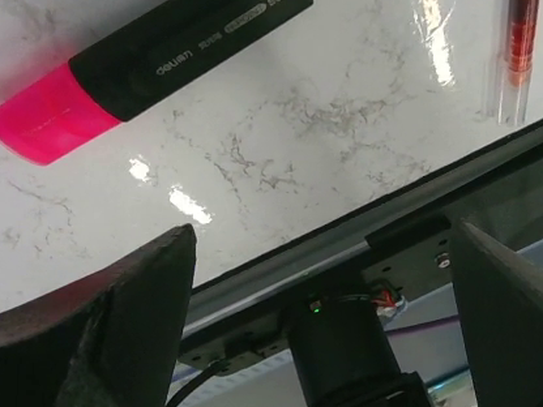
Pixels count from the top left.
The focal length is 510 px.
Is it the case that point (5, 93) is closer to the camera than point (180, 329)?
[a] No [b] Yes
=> [a] No
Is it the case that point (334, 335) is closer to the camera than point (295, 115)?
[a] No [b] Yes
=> [a] No
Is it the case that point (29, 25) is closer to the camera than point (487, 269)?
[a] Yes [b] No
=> [b] No
